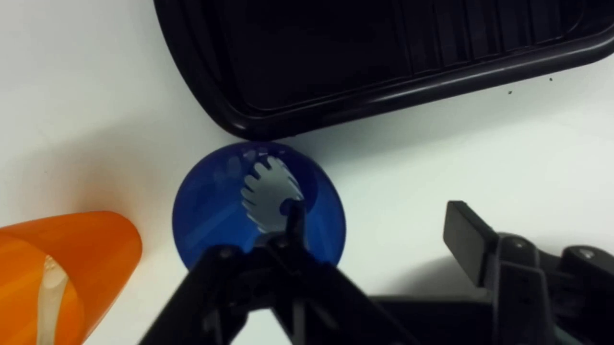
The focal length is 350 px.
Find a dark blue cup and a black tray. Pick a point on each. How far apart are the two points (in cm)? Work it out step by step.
Dark blue cup: at (230, 206), depth: about 20.3 cm
Black tray: at (364, 105), depth: about 19.2 cm
Difference across the image: about 9.4 cm
Depth difference = 20.3 - 19.2 = 1.1 cm
Straight-line distance = sqrt(difference across the image^2 + depth difference^2) = sqrt(9.4^2 + 1.1^2) = 9.5 cm
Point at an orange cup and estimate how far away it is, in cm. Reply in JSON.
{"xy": [90, 258], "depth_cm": 18.6}
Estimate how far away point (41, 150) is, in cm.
23.8
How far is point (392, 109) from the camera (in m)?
0.194
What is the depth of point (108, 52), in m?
0.224
